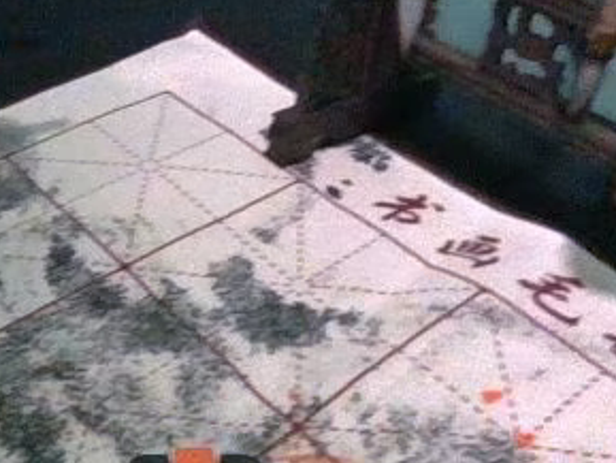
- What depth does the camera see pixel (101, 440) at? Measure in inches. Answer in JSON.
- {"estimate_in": 10.7}
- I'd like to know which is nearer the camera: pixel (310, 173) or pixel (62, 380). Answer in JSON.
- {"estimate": "pixel (62, 380)"}
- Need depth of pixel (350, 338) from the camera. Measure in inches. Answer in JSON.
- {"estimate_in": 12.5}
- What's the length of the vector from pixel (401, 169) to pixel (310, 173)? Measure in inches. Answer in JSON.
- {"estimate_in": 1.7}
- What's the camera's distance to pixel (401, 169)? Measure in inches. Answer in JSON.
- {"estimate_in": 15.8}
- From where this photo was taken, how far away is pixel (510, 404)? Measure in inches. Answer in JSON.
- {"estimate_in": 11.7}
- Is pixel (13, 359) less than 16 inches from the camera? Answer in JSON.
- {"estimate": true}
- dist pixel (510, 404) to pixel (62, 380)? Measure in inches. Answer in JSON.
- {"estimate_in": 6.0}
